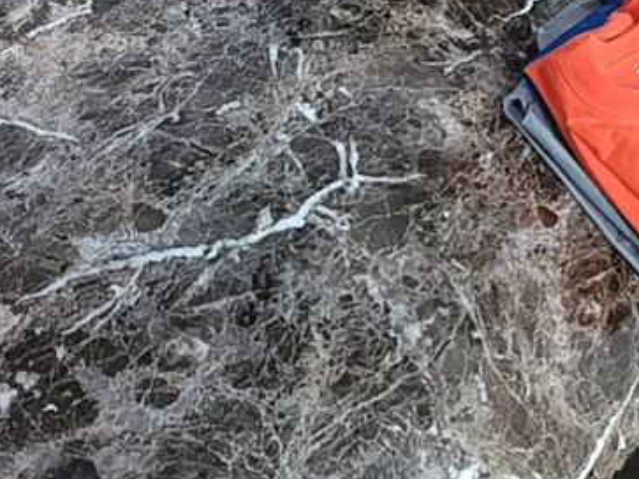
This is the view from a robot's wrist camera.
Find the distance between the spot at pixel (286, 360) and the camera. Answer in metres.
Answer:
0.283
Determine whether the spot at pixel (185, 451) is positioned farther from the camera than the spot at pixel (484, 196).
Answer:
No.
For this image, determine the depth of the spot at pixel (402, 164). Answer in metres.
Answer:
0.350
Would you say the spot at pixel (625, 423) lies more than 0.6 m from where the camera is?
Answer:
No.
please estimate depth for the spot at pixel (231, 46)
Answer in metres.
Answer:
0.342
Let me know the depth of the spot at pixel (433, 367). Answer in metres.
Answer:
0.307
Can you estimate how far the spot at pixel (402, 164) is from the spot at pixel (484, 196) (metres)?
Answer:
0.058
